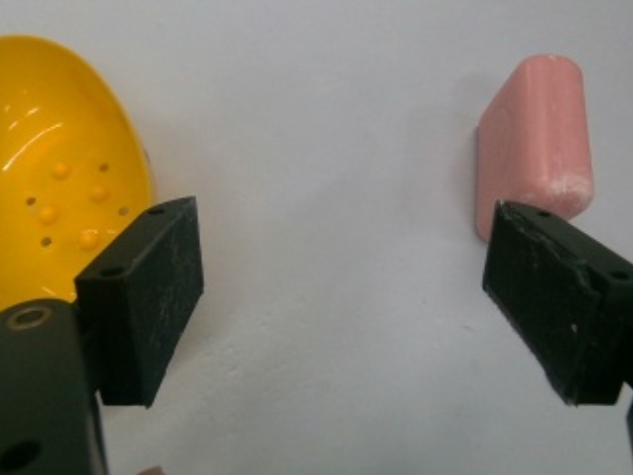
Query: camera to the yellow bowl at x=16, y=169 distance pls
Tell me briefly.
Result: The depth is 17.8 cm.
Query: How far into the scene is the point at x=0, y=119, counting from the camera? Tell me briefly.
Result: About 17.4 cm from the camera.
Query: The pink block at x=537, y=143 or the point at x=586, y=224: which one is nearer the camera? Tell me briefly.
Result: The closer one is the pink block at x=537, y=143.
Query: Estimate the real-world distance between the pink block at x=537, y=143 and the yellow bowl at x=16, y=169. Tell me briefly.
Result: Estimated: 21.5 cm.
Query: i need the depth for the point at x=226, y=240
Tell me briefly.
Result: 20.3 cm, roughly.
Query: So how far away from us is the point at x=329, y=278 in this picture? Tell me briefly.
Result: It's 20.0 cm away.
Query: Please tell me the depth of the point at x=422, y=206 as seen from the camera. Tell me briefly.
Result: The camera is 21.8 cm from the point at x=422, y=206.
